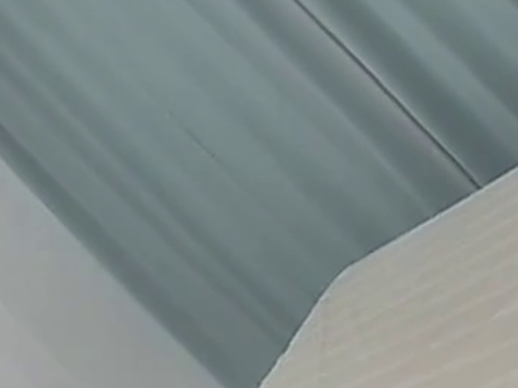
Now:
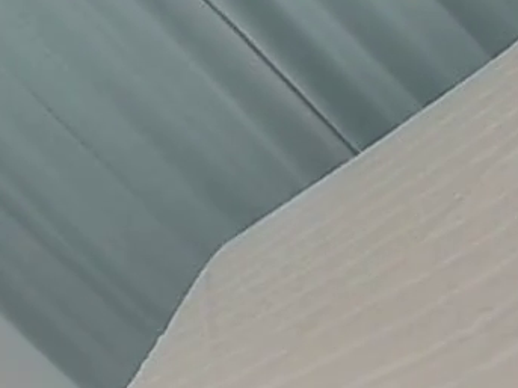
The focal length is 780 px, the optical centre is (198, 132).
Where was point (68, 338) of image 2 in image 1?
[208, 336]
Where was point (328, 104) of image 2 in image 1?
[448, 136]
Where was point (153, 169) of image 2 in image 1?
[285, 186]
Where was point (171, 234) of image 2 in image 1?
[302, 245]
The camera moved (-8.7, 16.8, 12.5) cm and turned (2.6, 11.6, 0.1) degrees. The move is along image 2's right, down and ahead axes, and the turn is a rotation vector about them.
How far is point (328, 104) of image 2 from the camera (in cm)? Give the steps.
Same point in image 1: (448, 136)
Lens distortion: too large to triangulate
Depth ≈ 191.8 cm
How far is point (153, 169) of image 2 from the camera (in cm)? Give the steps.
Same point in image 1: (285, 186)
Lens distortion: small
With the camera's turn undone = (285, 186) rotated by (-2.6, -11.6, -0.1) degrees = (127, 222)
Parallax in y = 222 - 169 = 53 px
Pixels from centre = 222 - 132 = 90 px
Depth = (focal length × move down - pixels from centre × move ahead) / parallax = (780 × 16.8 - 90 × 12.5) / 53 = (13104 - 1125) / 53 = 11979 / 53 = 226.0 cm
